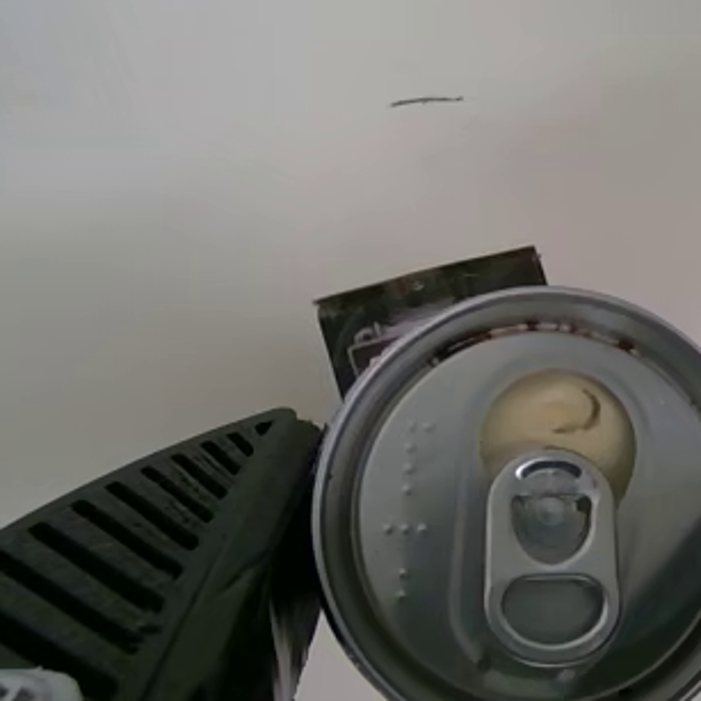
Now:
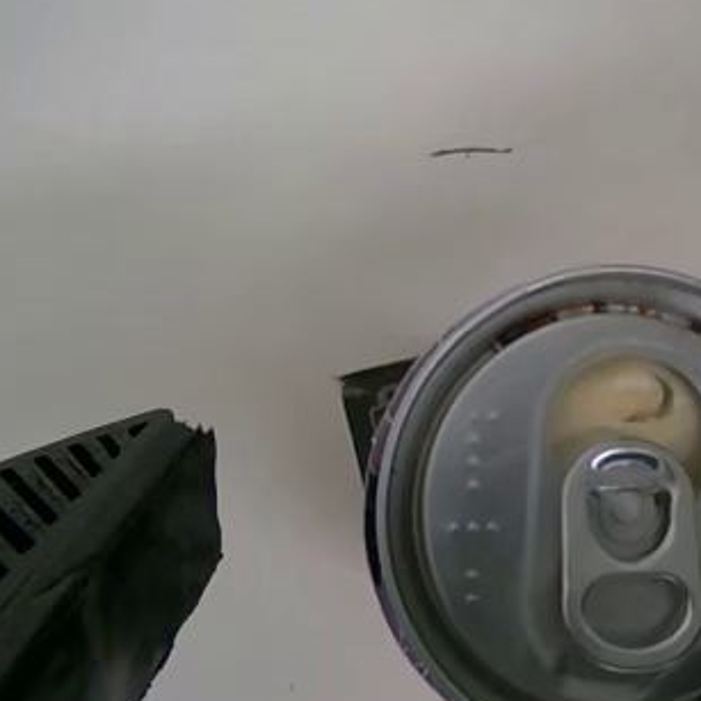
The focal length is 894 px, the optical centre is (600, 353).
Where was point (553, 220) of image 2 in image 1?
[502, 161]
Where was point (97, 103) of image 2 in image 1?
[91, 72]
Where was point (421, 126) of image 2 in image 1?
[380, 83]
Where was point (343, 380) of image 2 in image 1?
[318, 303]
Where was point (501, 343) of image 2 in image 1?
moved
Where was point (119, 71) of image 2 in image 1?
[110, 44]
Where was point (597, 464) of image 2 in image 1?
moved
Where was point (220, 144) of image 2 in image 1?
[201, 104]
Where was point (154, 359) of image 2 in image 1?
[149, 291]
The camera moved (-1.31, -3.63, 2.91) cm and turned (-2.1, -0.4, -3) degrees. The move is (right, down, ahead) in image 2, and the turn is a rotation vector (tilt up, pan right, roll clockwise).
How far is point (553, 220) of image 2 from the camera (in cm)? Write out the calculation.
Same point in image 1: (502, 161)
Lens distortion: small
Corrected for the turn = (502, 161) rotated by (2.1, 0.4, 3) degrees = (519, 122)
Shift in y = 122 − 220 = -98 px
Pixels from centre = 122 − 353 = -231 px
Depth = (focal length × move down − pixels from centre × move ahead) / shift = (894 × (-3.63) − (-231) × 2.91) / (-98) = (-3245.22 − (-672.21)) / (-98) = -2573.01 / (-98) = 26.3 cm
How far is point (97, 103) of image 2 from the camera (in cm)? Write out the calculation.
Same point in image 1: (91, 72)
Lens distortion: too large to triangulate
Estimated depth ≈ 24.1 cm
